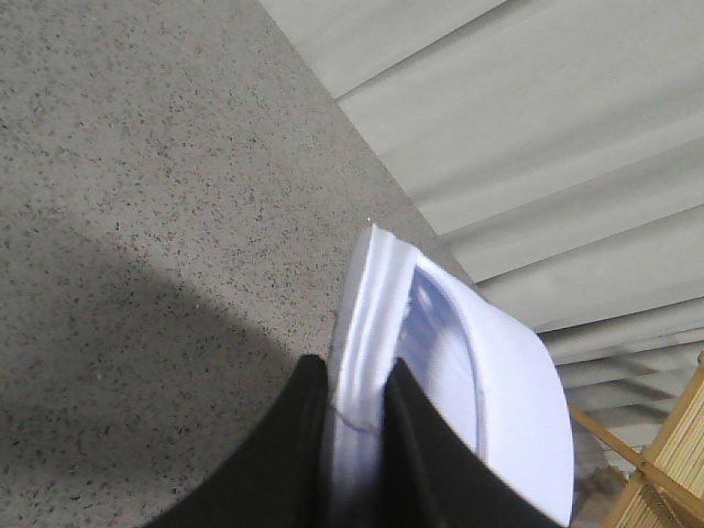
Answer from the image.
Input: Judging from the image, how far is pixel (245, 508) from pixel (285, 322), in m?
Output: 0.330 meters
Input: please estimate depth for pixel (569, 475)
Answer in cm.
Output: 13.5 centimeters
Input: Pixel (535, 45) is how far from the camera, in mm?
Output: 518 millimeters
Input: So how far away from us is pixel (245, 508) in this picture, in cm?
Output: 6.3 centimeters
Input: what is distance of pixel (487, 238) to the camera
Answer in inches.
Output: 30.0 inches
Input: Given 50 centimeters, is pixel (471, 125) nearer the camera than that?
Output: no
